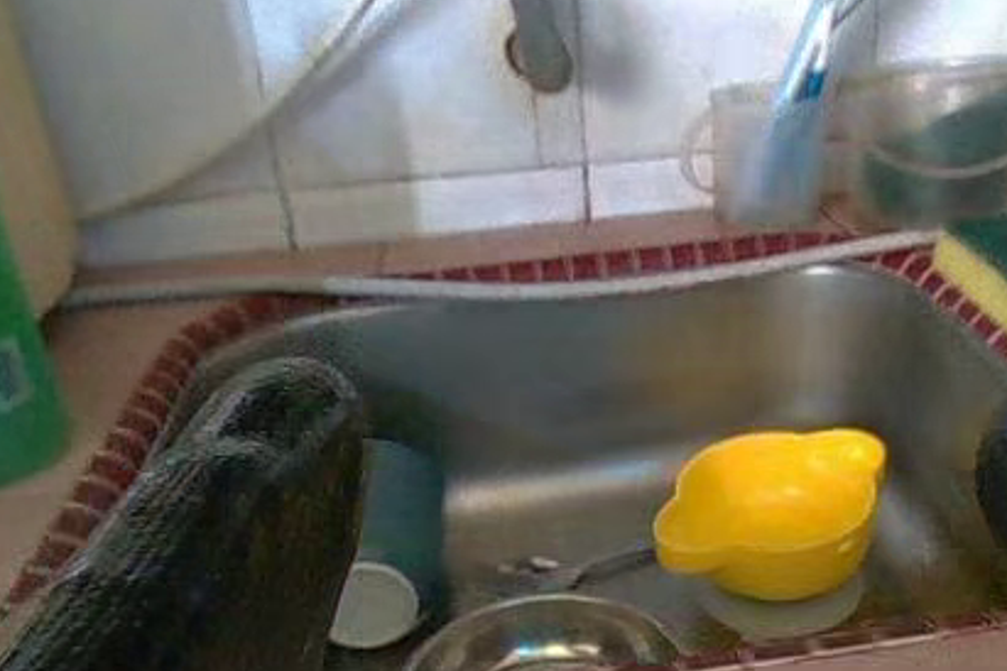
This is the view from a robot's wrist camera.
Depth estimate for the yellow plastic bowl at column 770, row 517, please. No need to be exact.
Approx. 53 centimeters.
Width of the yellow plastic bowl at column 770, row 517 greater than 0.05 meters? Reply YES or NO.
YES.
